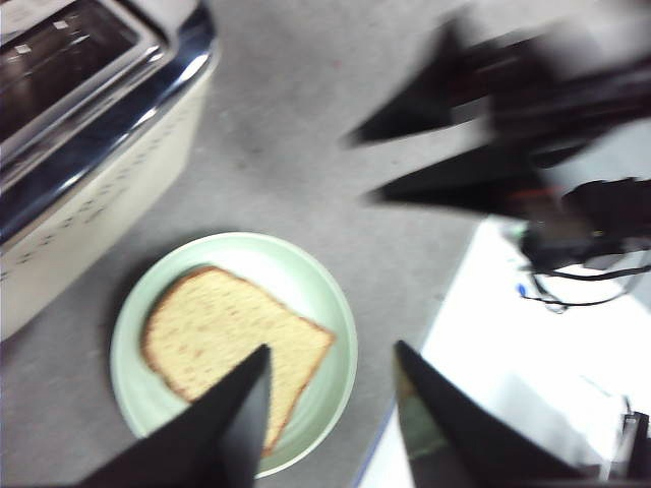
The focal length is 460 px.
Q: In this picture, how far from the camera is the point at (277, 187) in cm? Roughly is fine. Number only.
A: 47
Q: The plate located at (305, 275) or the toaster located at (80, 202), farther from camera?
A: plate
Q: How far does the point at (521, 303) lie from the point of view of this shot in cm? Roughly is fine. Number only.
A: 55
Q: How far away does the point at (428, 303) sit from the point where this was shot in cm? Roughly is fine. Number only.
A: 50
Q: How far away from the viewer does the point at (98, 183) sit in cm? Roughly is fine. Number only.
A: 24
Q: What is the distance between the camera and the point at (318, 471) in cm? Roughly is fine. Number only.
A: 41
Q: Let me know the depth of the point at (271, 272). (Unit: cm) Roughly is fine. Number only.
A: 44
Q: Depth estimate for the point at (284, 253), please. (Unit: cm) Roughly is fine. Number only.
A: 45
